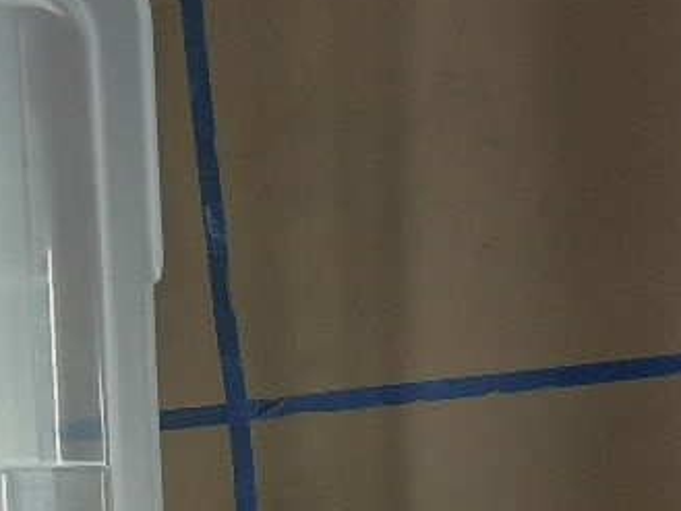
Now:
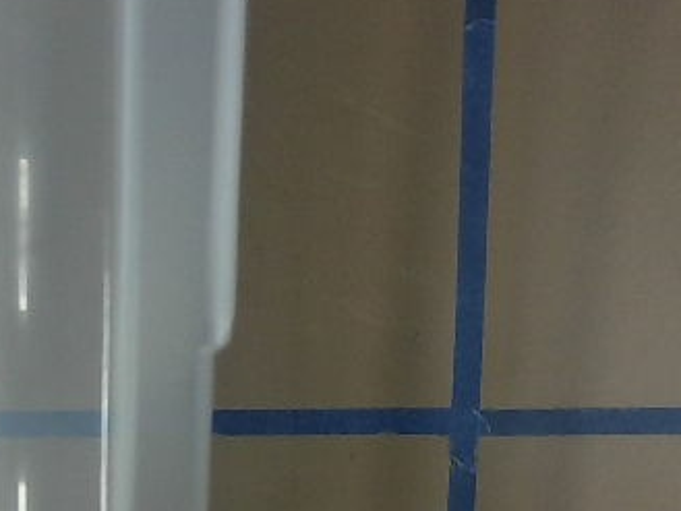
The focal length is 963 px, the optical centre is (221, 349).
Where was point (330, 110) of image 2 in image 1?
[618, 137]
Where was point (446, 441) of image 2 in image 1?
out of view
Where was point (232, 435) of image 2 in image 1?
[561, 387]
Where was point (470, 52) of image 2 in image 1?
out of view
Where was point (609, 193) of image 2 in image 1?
out of view
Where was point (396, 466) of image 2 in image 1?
out of view
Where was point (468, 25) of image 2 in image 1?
out of view
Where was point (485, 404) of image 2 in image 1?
out of view
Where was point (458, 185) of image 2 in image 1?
out of view
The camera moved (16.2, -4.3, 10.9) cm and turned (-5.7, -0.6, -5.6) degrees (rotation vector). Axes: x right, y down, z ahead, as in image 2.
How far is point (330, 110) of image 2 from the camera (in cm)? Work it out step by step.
In image 1: (618, 137)
Lens distortion: small
Corrected for the turn = (618, 137) rotated by (5.7, 0.6, 5.6) degrees = (664, 75)
Parallax in x = 664 - 330 = 334 px
Pixels from centre = 664 - 221 = 443 px
Depth = (focal length * move right - pixels from centre * move ahead) / parallax = (963 * 16.2 - 443 * 10.9) / 334 = (15600.6 - 4828.7) / 334 = 10771.9 / 334 = 32.3 cm
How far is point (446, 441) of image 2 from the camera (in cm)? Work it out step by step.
In image 1: out of view, so can't triangulate
Depth: about 34.8 cm
